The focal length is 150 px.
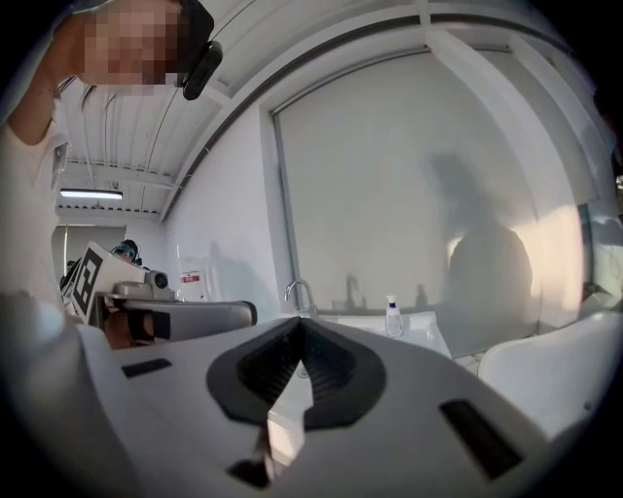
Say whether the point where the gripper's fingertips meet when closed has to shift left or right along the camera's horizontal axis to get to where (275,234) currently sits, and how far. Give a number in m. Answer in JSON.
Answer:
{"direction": "left", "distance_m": 0.191}

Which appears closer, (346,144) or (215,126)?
(346,144)

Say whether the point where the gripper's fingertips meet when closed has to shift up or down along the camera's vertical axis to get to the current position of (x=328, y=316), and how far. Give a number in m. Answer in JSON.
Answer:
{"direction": "down", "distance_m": 0.280}

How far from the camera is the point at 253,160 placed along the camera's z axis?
0.920 meters

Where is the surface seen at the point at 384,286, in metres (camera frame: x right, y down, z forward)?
(0.374, 0.185, 0.662)

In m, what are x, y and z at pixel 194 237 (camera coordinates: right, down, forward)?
(-1.403, -0.136, 1.532)

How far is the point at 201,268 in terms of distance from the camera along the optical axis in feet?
4.129

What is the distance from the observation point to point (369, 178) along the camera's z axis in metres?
0.692

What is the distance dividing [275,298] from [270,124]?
1.329 m

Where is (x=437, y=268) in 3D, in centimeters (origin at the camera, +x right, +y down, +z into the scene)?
(58.3, 9.1, 53.8)

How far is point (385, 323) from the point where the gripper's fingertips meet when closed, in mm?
499

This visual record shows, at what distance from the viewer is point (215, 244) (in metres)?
1.202

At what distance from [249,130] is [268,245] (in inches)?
38.76

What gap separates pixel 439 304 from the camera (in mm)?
523

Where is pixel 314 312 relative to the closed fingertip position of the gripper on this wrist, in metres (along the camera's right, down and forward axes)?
(0.033, 0.222, 0.496)

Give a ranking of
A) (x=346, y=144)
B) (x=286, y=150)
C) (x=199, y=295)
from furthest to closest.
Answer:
(x=199, y=295)
(x=286, y=150)
(x=346, y=144)

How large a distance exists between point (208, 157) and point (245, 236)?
1320 millimetres

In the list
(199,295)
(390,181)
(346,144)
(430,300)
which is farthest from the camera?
(199,295)

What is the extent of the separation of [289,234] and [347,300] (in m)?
0.534

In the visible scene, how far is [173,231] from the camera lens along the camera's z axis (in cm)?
219.5

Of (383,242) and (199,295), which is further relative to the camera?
(199,295)

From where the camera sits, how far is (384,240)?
66.7 cm

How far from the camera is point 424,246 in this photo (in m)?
0.569

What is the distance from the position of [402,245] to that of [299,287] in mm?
623

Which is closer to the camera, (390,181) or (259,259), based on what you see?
(390,181)

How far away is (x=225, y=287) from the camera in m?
1.137

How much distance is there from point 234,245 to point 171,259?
256.9 centimetres
